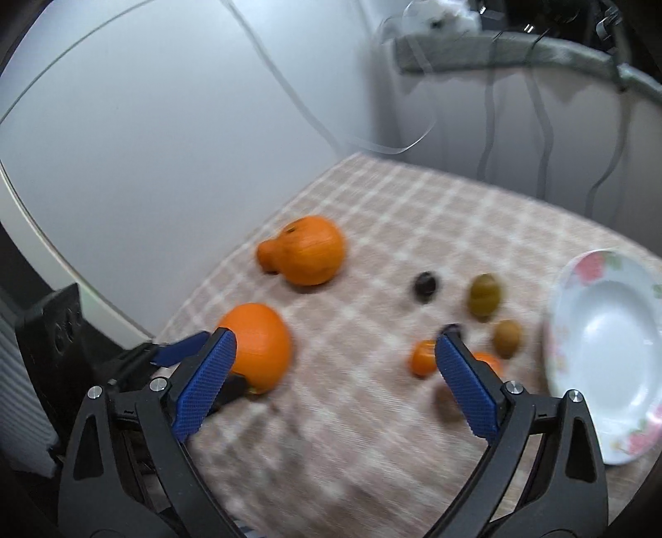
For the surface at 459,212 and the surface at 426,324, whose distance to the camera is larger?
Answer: the surface at 459,212
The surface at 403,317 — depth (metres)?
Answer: 0.198 m
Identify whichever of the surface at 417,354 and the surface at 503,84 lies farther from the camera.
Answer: the surface at 503,84
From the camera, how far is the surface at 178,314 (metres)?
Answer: 0.287 m
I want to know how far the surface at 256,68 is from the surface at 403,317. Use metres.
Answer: 0.359 m
